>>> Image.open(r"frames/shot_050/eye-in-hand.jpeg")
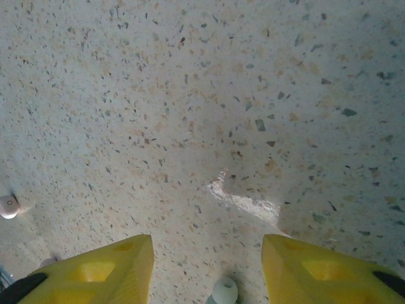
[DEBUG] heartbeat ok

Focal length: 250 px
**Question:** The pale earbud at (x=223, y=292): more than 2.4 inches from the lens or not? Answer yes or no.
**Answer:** Yes.

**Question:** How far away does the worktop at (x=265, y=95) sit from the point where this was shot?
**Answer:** Approx. 3.4 inches.

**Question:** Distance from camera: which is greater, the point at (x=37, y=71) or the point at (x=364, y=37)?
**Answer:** The point at (x=37, y=71).

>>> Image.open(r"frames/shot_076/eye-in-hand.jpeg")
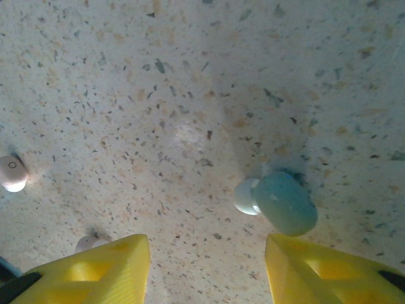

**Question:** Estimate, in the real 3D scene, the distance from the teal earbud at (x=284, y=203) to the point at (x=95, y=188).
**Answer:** Approx. 4.1 inches.

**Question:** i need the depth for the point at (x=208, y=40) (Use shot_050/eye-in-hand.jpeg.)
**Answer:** Approx. 3.6 inches.

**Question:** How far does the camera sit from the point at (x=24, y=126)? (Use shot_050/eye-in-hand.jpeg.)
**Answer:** Approx. 7.3 inches.

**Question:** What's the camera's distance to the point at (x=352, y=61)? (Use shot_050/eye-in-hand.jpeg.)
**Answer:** Approx. 2.8 inches.

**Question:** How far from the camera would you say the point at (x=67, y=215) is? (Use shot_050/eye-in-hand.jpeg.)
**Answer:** Approx. 7.6 inches.

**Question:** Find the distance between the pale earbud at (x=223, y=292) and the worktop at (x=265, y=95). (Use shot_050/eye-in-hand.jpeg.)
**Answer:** Approx. 3.7 inches.

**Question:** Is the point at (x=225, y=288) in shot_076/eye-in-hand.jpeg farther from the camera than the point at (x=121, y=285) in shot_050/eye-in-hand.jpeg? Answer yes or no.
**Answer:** Yes.

